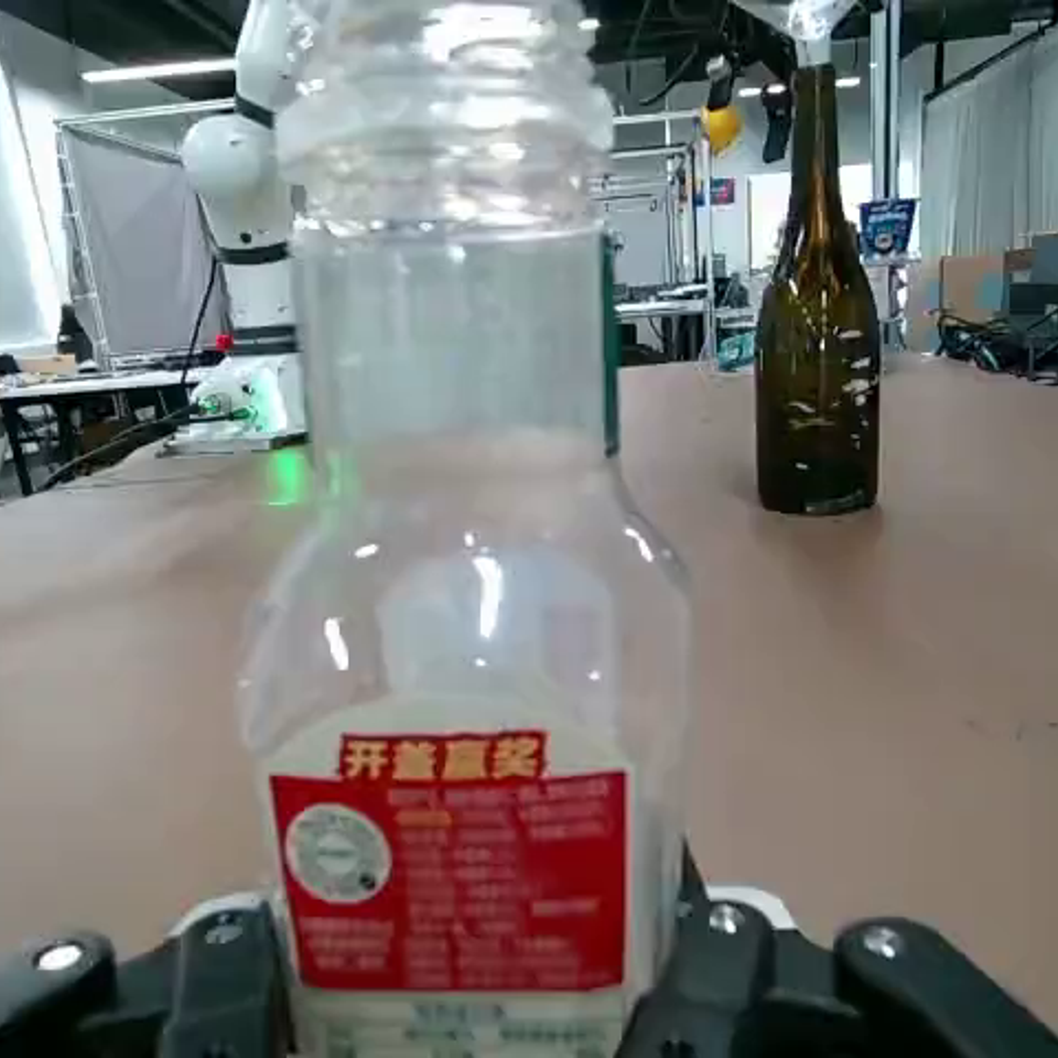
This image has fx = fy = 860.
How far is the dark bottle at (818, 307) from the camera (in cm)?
56.2
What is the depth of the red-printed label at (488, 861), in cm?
10.1
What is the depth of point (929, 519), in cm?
56.8
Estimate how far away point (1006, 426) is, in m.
0.852
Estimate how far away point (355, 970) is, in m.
0.101
